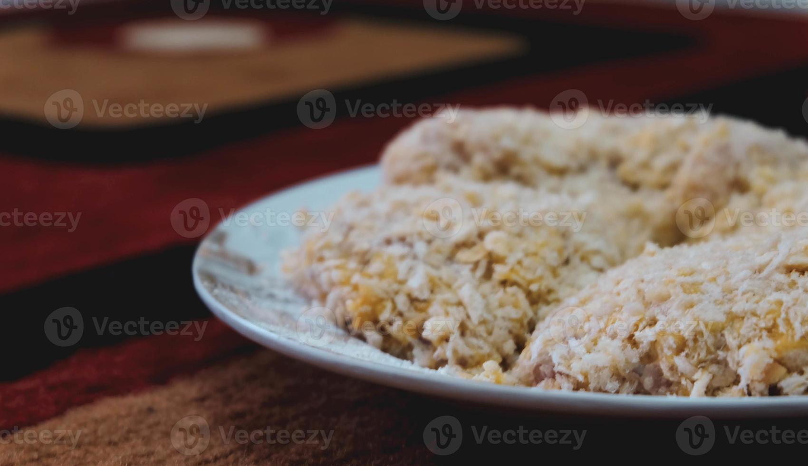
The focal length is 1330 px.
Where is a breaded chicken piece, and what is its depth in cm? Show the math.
Location: (461, 263)
Edges: (296, 286), (649, 234)
Size in pixels = √((649 − 296)² + (286 − 234)²) = 357 px
Real size ≈ 8.5 cm
Depth = focal length × real size ÷ size in pixels = 1330 × 8.5 ÷ 357 = 31.7 cm
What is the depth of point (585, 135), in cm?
36.5
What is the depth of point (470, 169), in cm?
35.9
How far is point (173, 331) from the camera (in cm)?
34.5
